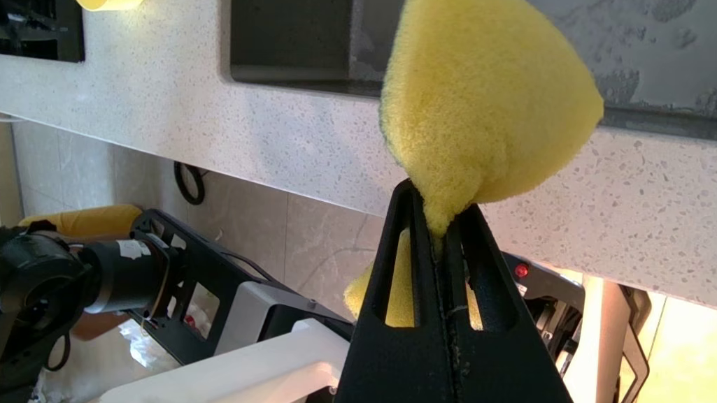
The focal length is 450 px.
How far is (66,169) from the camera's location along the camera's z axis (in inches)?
104.08

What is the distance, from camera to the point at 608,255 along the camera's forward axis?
0.980ft

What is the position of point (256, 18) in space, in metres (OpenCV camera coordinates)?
(-0.113, -0.204, 0.516)

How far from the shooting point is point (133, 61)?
0.60 meters

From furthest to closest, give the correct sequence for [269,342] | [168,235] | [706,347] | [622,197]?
[706,347], [168,235], [269,342], [622,197]

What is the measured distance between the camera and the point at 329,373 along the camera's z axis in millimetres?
415

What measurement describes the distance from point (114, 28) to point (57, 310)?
365 mm

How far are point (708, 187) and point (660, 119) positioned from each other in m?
0.17

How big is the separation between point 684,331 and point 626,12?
34.96 inches

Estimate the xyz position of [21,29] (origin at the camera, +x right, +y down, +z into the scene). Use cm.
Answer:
(-53.7, -27.4, 76.0)

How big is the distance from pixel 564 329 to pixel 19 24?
3.944 ft

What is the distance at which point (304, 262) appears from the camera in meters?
1.66

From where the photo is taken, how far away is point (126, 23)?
0.60 metres

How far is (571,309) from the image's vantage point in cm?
98.8

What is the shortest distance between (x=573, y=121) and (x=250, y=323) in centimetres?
46.8

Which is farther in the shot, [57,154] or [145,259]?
[57,154]

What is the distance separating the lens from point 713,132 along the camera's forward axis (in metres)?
0.31

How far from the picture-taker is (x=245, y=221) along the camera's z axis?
183.7cm

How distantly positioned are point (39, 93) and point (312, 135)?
0.59 meters

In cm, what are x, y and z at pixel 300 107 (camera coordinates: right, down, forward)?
(-5.6, -9.1, 44.6)

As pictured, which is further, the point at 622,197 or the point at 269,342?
the point at 269,342

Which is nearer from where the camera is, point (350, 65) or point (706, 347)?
point (350, 65)

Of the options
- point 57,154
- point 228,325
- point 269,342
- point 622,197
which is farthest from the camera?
point 57,154
